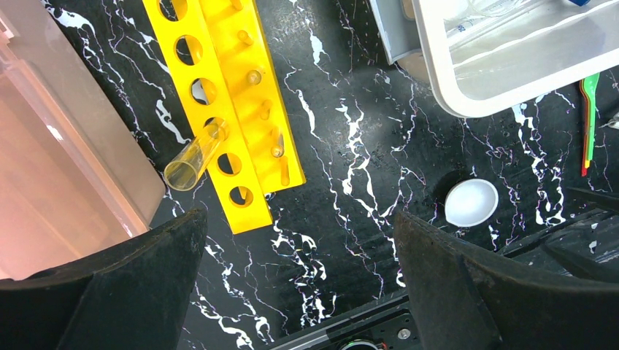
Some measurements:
[request] What's the camera's distance to pixel <106, 294>? Measure in inches. Number only.
[reply] 2.9
[request] How far is pixel <439, 63> from me, looking through this camera? Measure in inches. Number only.
[reply] 7.9
[request] Camera distance of pixel <145, 78>? Measure in inches. Number only.
[reply] 12.8
[request] Need the closer of pixel <69, 242> and pixel <442, 297> to the camera.
[reply] pixel <442, 297>
[request] How far away does pixel <424, 129> sit from the point where this was shot? Measure in inches. Number only.
[reply] 14.5
[request] Can you tell how far pixel <505, 199> is from the camera? Measure in inches. Number only.
[reply] 16.2
[request] Determine the distance from pixel <439, 63> to pixel <505, 199>. Measure in inches. Number only.
[reply] 11.5
